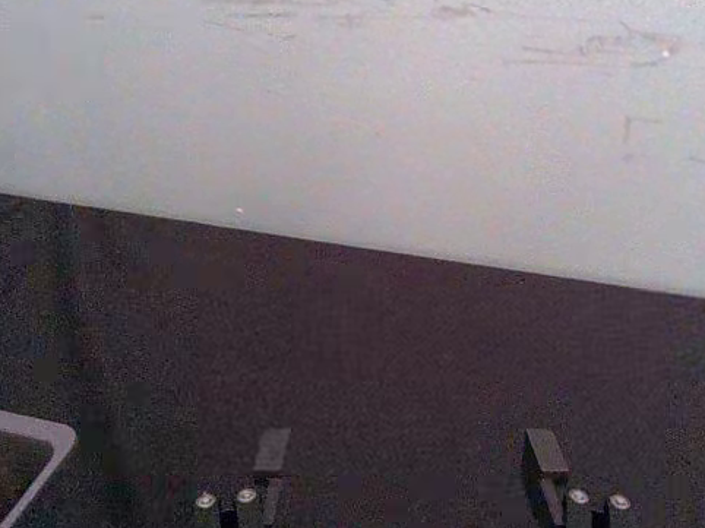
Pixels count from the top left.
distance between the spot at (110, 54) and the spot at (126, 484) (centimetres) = 27.8
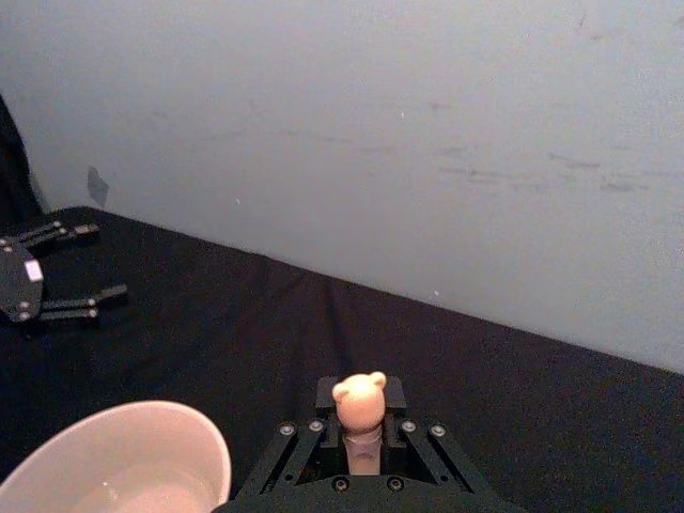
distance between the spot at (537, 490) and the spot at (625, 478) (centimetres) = 6.7
